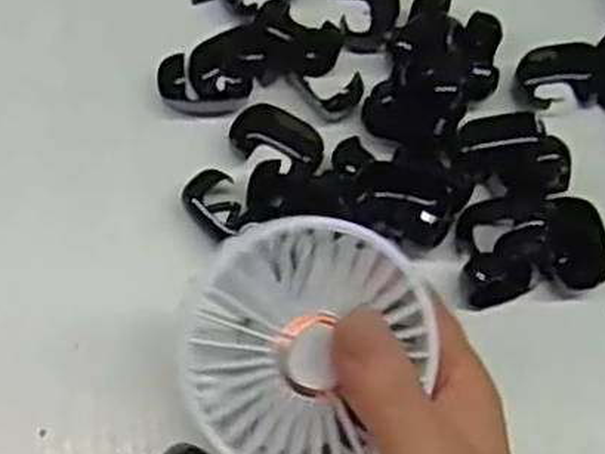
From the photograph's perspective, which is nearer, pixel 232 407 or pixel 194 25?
pixel 232 407

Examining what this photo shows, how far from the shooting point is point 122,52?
436 millimetres

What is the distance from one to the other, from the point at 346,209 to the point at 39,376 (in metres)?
0.154

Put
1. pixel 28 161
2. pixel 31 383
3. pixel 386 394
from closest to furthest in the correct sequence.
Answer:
pixel 386 394 → pixel 31 383 → pixel 28 161

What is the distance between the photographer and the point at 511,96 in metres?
0.447

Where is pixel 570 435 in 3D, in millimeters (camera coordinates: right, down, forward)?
(117, 92, 399)

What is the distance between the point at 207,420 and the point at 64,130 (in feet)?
0.644

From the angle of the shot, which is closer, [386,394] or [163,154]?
[386,394]

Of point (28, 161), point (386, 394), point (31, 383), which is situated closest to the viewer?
point (386, 394)

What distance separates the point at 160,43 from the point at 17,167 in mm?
94

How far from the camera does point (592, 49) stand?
1.499ft

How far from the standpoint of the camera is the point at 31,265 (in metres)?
0.391

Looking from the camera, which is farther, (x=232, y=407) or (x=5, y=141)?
(x=5, y=141)

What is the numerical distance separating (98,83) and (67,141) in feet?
0.110

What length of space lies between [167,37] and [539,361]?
232 mm

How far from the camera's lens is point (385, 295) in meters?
0.295

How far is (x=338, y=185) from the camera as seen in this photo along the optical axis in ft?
1.352

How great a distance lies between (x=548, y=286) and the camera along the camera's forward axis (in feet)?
1.363

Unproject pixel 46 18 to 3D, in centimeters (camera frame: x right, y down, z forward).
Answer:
(-12.7, -10.3, 44.1)

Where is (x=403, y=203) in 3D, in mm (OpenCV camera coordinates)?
(44, -10, 402)

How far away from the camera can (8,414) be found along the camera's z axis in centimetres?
36.7

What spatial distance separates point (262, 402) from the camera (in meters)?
0.281

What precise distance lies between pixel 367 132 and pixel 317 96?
0.110 ft
